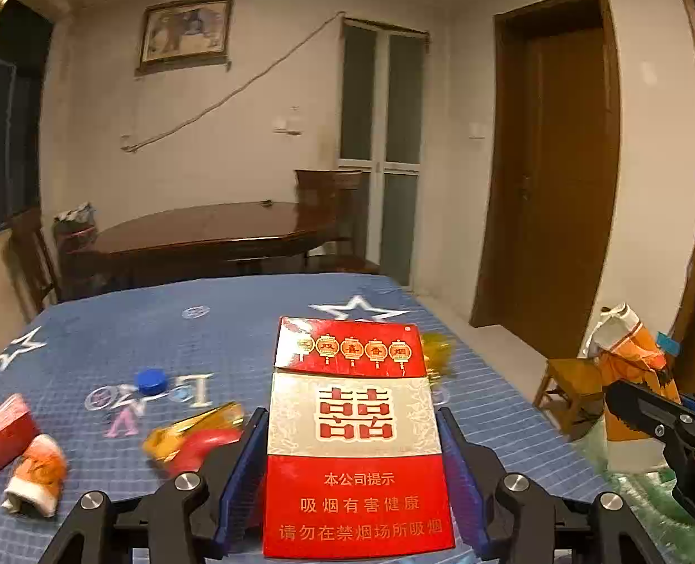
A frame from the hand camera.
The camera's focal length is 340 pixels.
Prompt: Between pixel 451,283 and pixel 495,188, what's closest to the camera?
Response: pixel 495,188

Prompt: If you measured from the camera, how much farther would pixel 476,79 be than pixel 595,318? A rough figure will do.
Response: around 0.6 metres

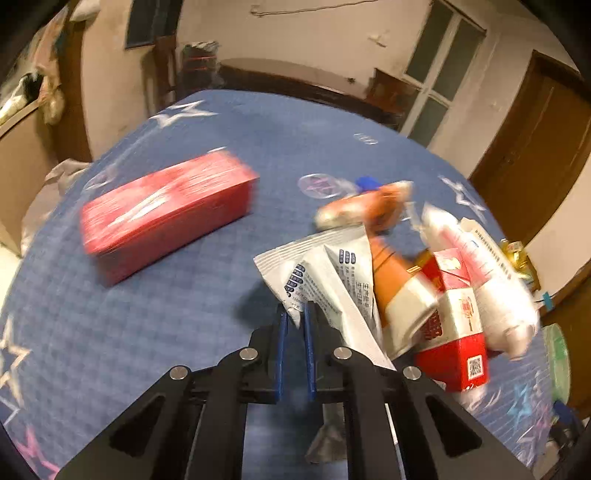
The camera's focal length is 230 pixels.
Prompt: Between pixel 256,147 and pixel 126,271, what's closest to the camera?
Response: pixel 126,271

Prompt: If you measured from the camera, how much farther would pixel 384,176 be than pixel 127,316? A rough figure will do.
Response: around 0.2 metres

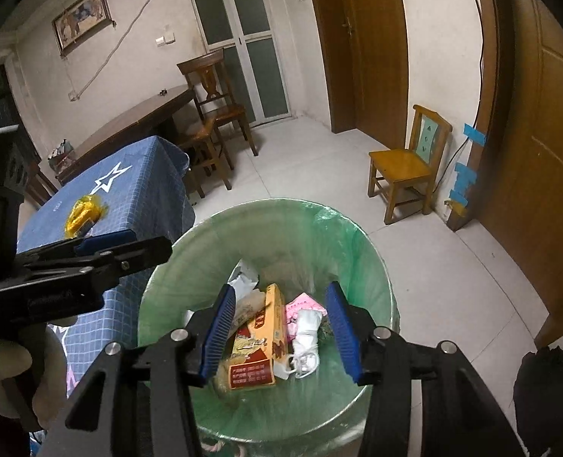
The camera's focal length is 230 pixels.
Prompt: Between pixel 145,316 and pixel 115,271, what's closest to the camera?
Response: pixel 115,271

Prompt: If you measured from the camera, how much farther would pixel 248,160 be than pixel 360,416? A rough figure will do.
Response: around 1.7 metres

